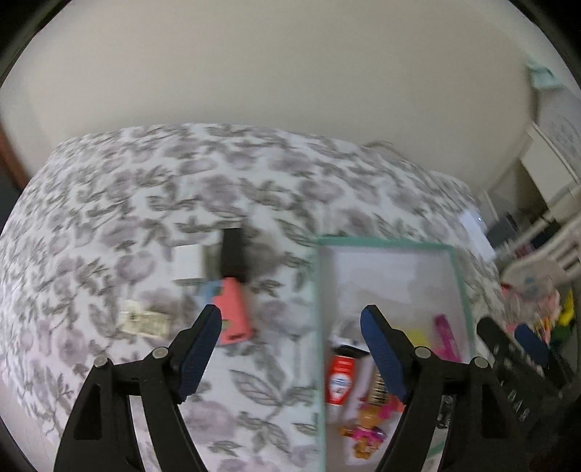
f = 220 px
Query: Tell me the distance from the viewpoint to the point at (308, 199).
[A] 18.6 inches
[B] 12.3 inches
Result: [B]
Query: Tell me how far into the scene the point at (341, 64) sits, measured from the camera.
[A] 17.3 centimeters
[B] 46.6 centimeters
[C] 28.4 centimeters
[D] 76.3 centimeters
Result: [C]
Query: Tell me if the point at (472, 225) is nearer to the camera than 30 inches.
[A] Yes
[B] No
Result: [A]
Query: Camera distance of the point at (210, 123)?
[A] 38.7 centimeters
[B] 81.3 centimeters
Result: [A]
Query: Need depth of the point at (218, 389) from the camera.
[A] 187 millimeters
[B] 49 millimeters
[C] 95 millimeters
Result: [A]
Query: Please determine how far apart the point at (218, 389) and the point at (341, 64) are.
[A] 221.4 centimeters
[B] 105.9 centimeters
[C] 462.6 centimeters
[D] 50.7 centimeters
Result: [D]
